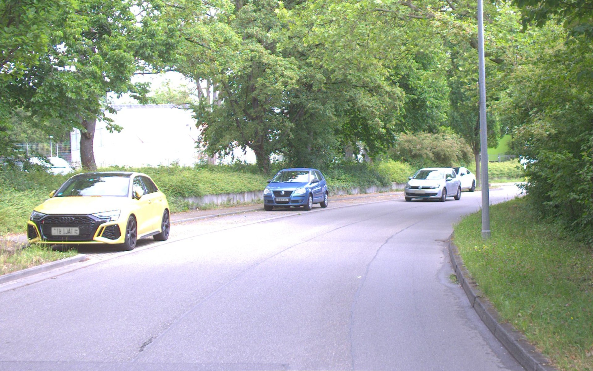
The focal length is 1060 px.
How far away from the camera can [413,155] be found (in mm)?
64817

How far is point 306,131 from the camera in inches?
1863

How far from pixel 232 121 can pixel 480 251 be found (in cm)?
2826

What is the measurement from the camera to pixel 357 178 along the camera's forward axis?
53.2 m

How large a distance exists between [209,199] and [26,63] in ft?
65.6

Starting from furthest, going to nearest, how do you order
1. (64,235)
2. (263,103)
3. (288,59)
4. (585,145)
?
(263,103), (288,59), (585,145), (64,235)

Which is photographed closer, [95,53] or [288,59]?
[95,53]

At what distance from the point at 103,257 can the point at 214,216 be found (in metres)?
13.5

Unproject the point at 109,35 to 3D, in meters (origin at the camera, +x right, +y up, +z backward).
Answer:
(-5.06, 3.97, -28.92)

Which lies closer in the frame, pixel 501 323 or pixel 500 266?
pixel 501 323

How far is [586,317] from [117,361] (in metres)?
4.19

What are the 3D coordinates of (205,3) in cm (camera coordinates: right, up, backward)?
(-300, 596, -3560)

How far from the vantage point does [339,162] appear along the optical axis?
169ft

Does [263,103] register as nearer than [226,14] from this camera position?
No

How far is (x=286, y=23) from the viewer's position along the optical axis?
42.3 m

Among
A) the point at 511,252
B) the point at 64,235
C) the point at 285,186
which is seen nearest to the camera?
the point at 511,252

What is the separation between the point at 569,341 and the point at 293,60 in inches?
1325

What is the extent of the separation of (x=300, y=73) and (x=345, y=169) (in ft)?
41.6

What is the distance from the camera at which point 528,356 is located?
8.33 meters

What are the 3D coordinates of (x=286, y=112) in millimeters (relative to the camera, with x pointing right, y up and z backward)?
(-370, 3198, -48962)

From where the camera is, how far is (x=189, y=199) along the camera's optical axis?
35092mm

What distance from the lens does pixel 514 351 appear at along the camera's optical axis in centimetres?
898

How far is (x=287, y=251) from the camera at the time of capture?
19.6 meters
